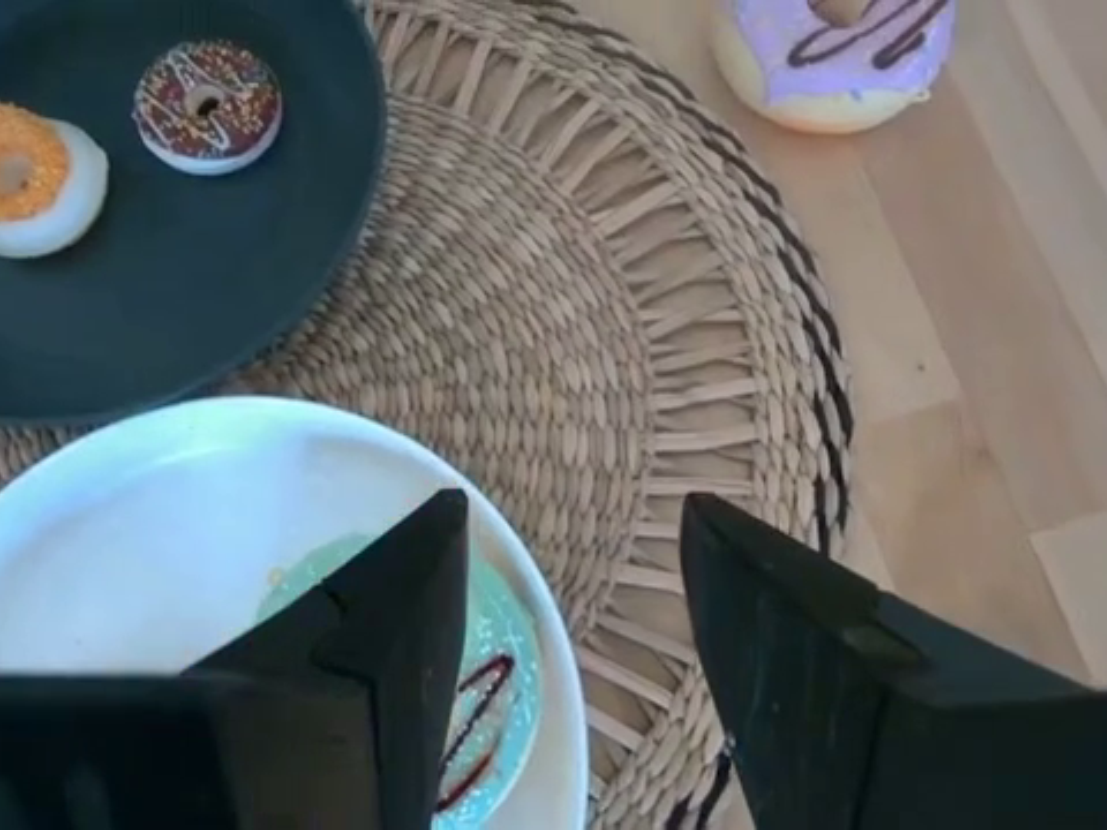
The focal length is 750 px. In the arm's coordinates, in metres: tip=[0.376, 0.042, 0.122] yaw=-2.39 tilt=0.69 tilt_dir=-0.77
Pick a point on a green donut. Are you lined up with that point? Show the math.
Green donut: pixel (494, 674)
Spot straight below the gripper: (562, 605)
Gap right in the image ≈ -0.018 m
Gap up in the image ≈ -0.020 m
Image right, in the arm's axes = (cos(yaw), sin(yaw)) = (cos(-2.39), sin(-2.39)) = (-0.731, -0.683)
Image up, in the arm's axes = (-sin(yaw), cos(yaw)) = (0.683, -0.731)
Move = gap right * image right + gap up * image up = -0.018 * (-0.731, -0.683) + (-0.020) * (0.683, -0.731) = (-0.001, 0.027) m
Target = tip + move = (0.376, 0.042) + (-0.001, 0.027) = (0.375, 0.069) m
Distance to move = sqrt((-0.001)^2 + 0.027^2) = 0.027 m
Lined up (within 0.02 m)? 0.027 >= 0.02, so no
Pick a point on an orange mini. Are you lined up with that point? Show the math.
Orange mini: pixel (5, 167)
Spot straight below the gripper: (562, 605)
Gap right in the image ≈ -0.174 m
Gap up in the image ≈ 0.132 m
Image right, in the arm's axes = (cos(yaw), sin(yaw)) = (cos(-2.39), sin(-2.39)) = (-0.731, -0.683)
Image up, in the arm's axes = (-sin(yaw), cos(yaw)) = (0.683, -0.731)
Move = gap right * image right + gap up * image up = -0.174 * (-0.731, -0.683) + 0.132 * (0.683, -0.731) = (0.217, 0.022) m
Target = tip + move = (0.376, 0.042) + (0.217, 0.022) = (0.593, 0.064) m
Distance to move = sqrt(0.217^2 + 0.022^2) = 0.218 m
Lined up (within 0.02 m)? 0.218 >= 0.02, so no
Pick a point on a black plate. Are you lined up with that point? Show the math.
Black plate: pixel (74, 323)
Spot straight below the gripper: (562, 605)
Gap right in the image ≈ -0.159 m
Gap up in the image ≈ 0.090 m
Image right, in the arm's axes = (cos(yaw), sin(yaw)) = (cos(-2.39), sin(-2.39)) = (-0.731, -0.683)
Image up, in the arm's axes = (-sin(yaw), cos(yaw)) = (0.683, -0.731)
Move = gap right * image right + gap up * image up = -0.159 * (-0.731, -0.683) + 0.090 * (0.683, -0.731) = (0.178, 0.043) m
Target = tip + move = (0.376, 0.042) + (0.178, 0.043) = (0.554, 0.085) m
Distance to move = sqrt(0.178^2 + 0.043^2) = 0.183 m
Lined up (within 0.02 m)? 0.183 >= 0.02, so no
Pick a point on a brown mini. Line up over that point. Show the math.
Brown mini: pixel (206, 104)
Spot straight below the gripper: (562, 605)
Gap right in the image ≈ -0.117 m
Gap up in the image ≈ 0.163 m
Image right, in the arm's axes = (cos(yaw), sin(yaw)) = (cos(-2.39), sin(-2.39)) = (-0.731, -0.683)
Image up, in the arm's axes = (-sin(yaw), cos(yaw)) = (0.683, -0.731)
Move = gap right * image right + gap up * image up = -0.117 * (-0.731, -0.683) + 0.163 * (0.683, -0.731) = (0.197, -0.039) m
Target = tip + move = (0.376, 0.042) + (0.197, -0.039) = (0.573, 0.003) m
Distance to move = sqrt(0.197^2 + (-0.039)^2) = 0.201 m
Already lined up (within 0.02 m)? 0.201 >= 0.02, so no
